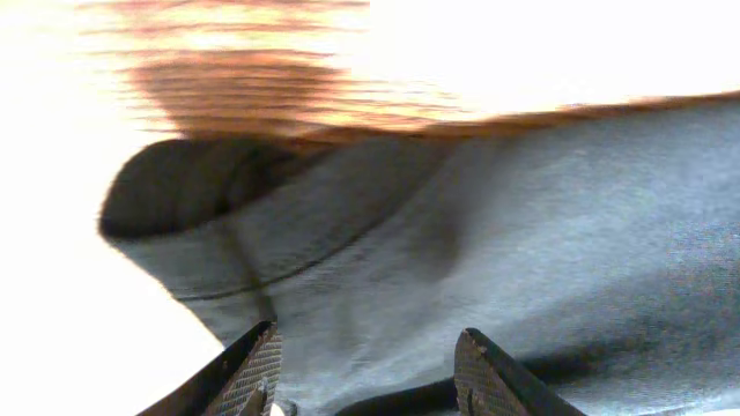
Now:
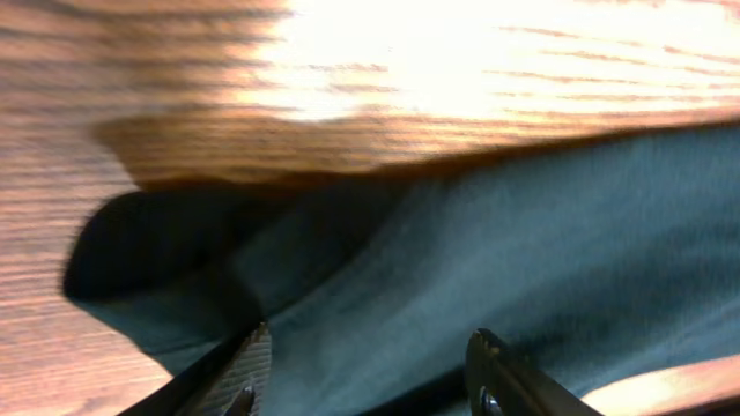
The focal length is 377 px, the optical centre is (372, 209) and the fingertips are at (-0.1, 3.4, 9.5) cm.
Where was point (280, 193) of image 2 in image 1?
[317, 147]
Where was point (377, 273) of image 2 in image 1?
[409, 243]
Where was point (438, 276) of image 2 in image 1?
[484, 255]
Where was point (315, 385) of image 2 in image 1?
[345, 355]
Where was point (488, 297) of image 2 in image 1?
[553, 285]
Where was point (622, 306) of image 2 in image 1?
[738, 318]
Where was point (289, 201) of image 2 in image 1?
[320, 156]
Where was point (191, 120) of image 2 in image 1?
[226, 66]
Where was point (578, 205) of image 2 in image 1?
[687, 181]
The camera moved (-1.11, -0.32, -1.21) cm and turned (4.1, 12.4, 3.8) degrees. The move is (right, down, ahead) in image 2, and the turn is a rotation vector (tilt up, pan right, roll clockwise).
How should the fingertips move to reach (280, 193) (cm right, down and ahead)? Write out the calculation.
Match in image 1: (317, 147)
Lens distortion: small
Corrected for the turn = (317, 147) rotated by (-4.1, -12.4, -3.8) degrees = (227, 178)
Shift in x = 227 - 280 = -53 px
Pixels from centre = 227 - 372 = -145 px
Depth = (focal length * move right - pixels from centre * move ahead) / shift = (377 * (-1.11) - (-145) * (-1.21)) / (-53) = (-418.47 - 175.45) / (-53) = -593.92 / (-53) = 11.2 cm
Right of the camera = (x - centre x) * depth / focal length = (280 - 372) * 11.2 / 377 = -2.7 cm
Down from the camera = (y - centre y) * depth / focal length = (193 - 209) * 11.2 / 377 = -0.5 cm
From the fingertips = (right, down, depth) - fingertips = (-2.7, -0.5, 11.2) - (-0.1, 3.4, 9.5) = (-2.6, -3.9, 1.7) cm
Would closing now pinch that exact spot? no
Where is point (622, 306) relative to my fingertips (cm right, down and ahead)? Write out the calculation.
Match in image 1: (738, 318)
Lens distortion: small
Corrected for the turn = (738, 318) rotated by (-4.1, -12.4, -3.8) degrees = (616, 309)
Shift in x = 616 - 622 = -6 px, too small to triangulate
Depth: about 19.8 cm
Right of the camera: about 13.3 cm
Down from the camera: about 5.2 cm
From the fingertips = (right, down, depth) - fingertips = (13.3, 5.2, 19.8) - (-0.1, 3.4, 9.5) = (13.4, 1.8, 10.3) cm
Would closing now pinch that exact spot? no
